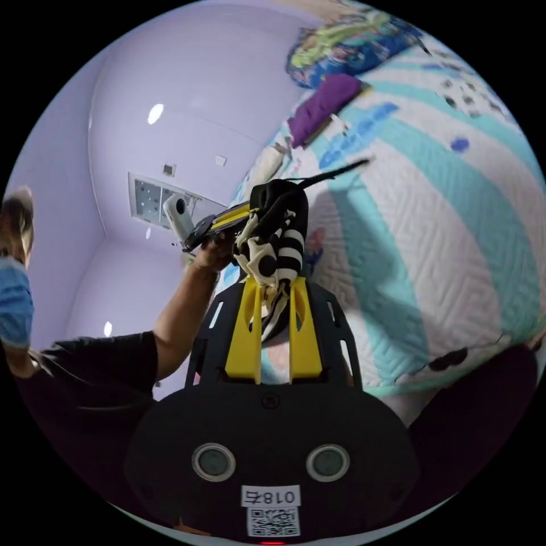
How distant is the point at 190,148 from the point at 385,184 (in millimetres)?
1579

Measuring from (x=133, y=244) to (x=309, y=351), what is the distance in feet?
10.802

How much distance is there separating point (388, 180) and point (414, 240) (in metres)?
0.085

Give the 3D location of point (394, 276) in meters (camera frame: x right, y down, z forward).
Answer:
(0.106, -0.001, 0.117)

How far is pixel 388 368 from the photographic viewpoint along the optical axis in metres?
0.105

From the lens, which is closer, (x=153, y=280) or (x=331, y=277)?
(x=331, y=277)

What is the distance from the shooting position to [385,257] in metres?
0.128

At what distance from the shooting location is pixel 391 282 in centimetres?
11.9

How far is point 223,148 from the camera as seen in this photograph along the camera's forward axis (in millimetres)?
1042

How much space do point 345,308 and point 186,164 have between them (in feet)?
5.623

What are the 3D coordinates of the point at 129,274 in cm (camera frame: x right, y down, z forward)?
(-233.7, -5.2, 198.5)

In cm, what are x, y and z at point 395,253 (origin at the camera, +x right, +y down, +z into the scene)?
(11.0, -2.2, 12.0)

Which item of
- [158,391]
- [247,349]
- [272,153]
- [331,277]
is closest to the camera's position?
[247,349]

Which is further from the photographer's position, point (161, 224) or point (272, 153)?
point (161, 224)

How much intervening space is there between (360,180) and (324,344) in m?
0.216

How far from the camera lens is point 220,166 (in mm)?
1200

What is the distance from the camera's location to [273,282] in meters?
0.103

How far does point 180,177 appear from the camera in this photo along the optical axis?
1252 mm

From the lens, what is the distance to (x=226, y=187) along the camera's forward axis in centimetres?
140.0

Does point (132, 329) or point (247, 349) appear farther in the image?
point (132, 329)

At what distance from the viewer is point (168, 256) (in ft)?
8.049

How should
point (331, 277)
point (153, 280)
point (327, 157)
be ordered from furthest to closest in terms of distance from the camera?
1. point (153, 280)
2. point (327, 157)
3. point (331, 277)

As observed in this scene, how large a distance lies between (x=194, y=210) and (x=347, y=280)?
1.964 metres
